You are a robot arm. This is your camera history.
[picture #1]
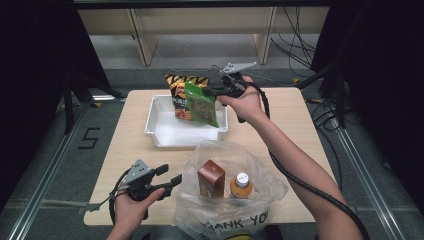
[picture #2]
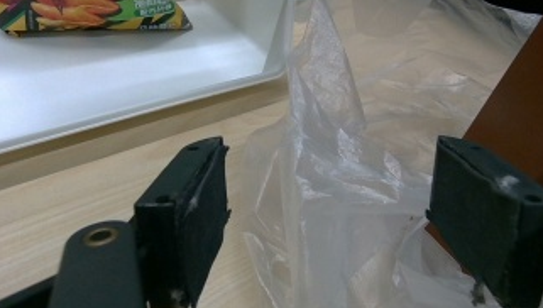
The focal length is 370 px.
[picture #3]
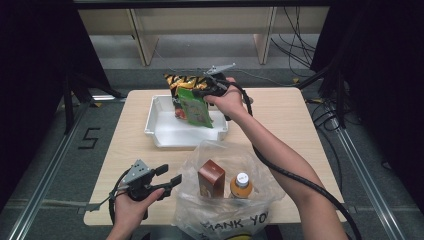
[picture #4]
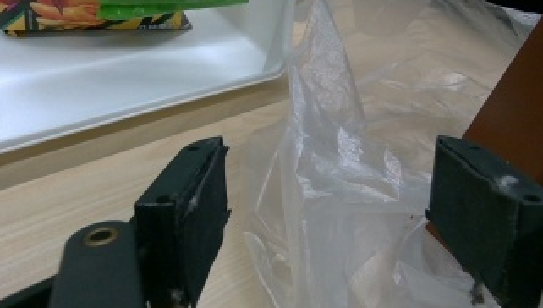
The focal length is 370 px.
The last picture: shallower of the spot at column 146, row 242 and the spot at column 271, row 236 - The spot at column 146, row 242
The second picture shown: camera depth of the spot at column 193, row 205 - 8 cm
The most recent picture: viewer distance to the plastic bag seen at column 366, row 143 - 16 cm
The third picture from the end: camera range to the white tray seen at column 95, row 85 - 29 cm
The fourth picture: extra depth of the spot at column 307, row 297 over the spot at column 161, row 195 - 5 cm
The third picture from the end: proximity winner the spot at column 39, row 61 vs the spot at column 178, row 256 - The spot at column 178, row 256
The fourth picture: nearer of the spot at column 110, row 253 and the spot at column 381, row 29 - The spot at column 110, row 253
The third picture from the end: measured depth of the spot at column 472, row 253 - 8 cm
